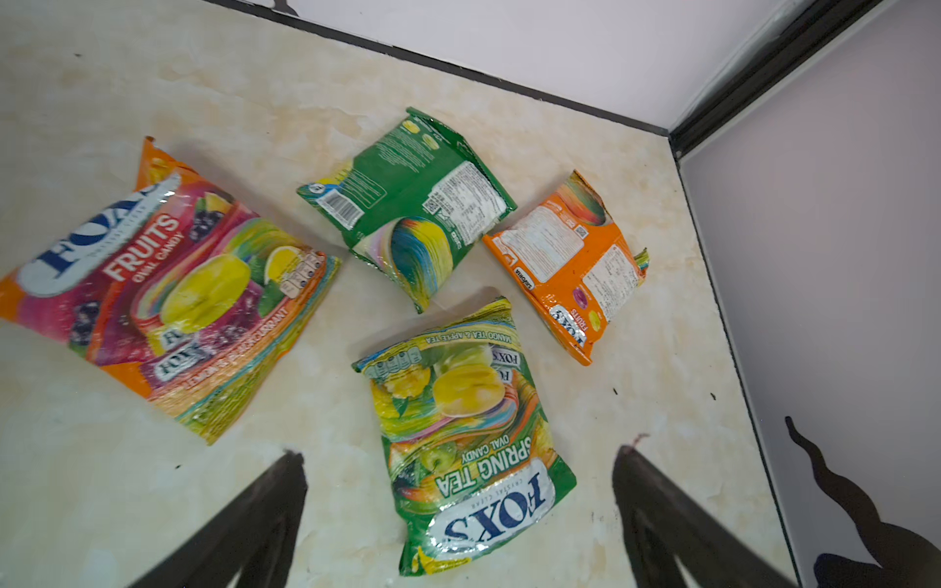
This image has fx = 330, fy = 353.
Where the green packet seen at (413, 201) is the reference, is the Spring Tea packet seen at (563, 252) right or left of it in the photo? Answer: right
Does the green packet seen at (413, 201) come in narrower than 30 cm? Answer: Yes
